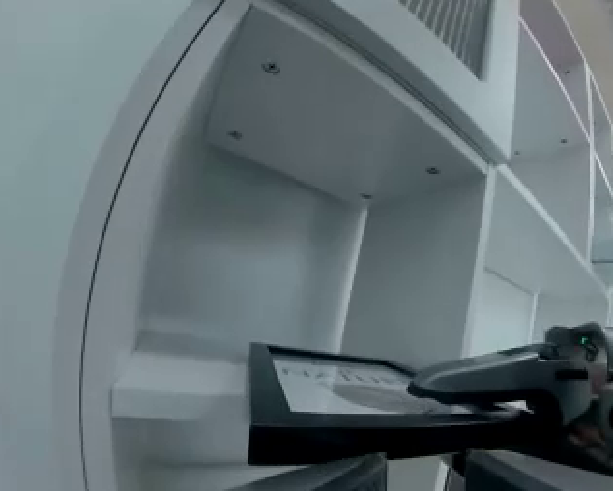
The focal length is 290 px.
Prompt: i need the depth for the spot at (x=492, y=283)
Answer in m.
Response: Looks like 0.669 meters.

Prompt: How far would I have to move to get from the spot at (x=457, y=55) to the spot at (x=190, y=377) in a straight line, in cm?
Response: I get 36.6 centimeters.

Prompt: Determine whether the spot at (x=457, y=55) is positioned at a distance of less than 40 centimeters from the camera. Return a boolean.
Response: True

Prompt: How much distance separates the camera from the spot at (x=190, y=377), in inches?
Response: Somewhere near 7.3 inches.

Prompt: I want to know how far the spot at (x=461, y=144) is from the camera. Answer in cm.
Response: Depth: 26.8 centimeters.

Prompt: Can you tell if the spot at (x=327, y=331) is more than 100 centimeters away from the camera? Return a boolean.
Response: False

